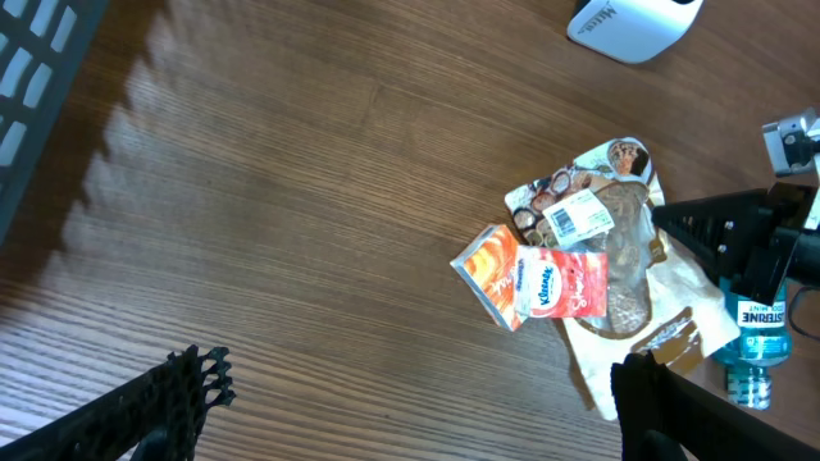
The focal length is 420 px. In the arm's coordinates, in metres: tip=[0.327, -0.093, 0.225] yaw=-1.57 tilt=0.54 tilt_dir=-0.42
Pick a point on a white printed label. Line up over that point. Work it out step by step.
White printed label: at (579, 219)
Spot straight below the gripper: (334, 283)
Error right in the image ≈ 0.201 m
Error up in the image ≈ 0.055 m
Image right, in the arm's axes = (cos(yaw), sin(yaw)) = (cos(-1.57), sin(-1.57)) = (0.001, -1.000)
Image up, in the arm's axes = (-sin(yaw), cos(yaw)) = (1.000, 0.001)
Move = error right × image right + error up × image up = 0.201 × (0.001, -1.000) + 0.055 × (1.000, 0.001) = (0.055, -0.201) m
Goal = tip + move = (0.327, -0.093) + (0.055, -0.201) = (0.382, -0.294) m
Distance to move = √(0.055² + (-0.201)²) = 0.208 m
Lined up before the move (within 0.02 m)? 0.208 ≥ 0.02, so no
